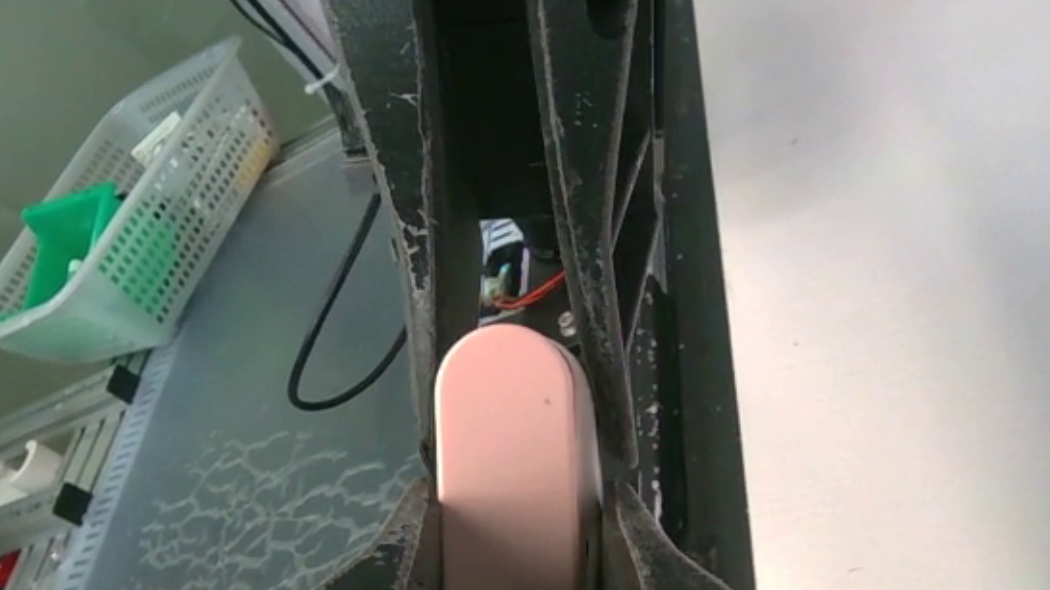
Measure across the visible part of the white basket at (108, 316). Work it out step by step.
Real size ≈ 33.6 cm
Edges: (45, 358), (242, 71)
Size in the image = √((242 - 45)² + (358 - 71)²) = 348 px
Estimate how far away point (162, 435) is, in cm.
67.4
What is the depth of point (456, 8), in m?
0.150
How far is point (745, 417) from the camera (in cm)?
38.9
